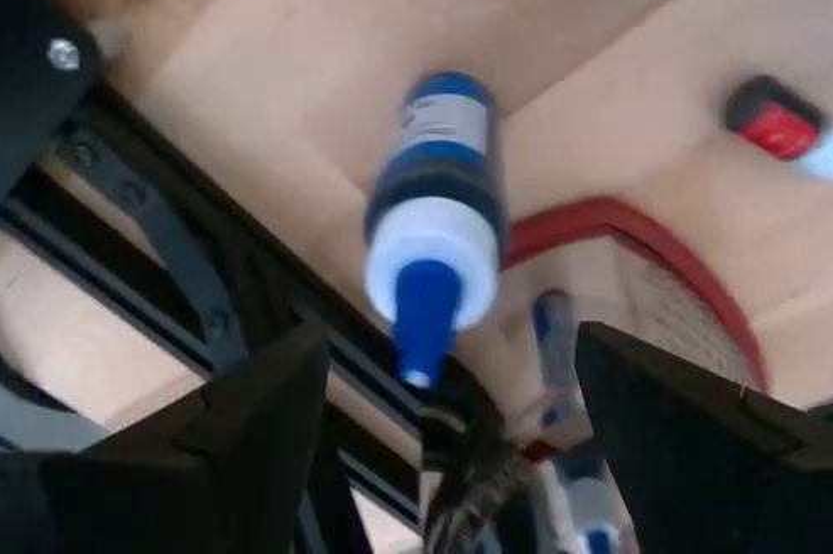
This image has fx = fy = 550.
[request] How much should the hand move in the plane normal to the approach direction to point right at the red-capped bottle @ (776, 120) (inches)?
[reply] right by 4.2 inches / up by 1.4 inches
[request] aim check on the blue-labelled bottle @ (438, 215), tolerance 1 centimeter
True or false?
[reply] false
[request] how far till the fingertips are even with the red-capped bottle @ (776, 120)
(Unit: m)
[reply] roughly 0.080 meters
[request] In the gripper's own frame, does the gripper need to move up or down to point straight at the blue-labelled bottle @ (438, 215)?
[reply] up
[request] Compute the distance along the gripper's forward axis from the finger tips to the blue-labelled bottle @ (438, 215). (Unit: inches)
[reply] roughly 0.5 inches
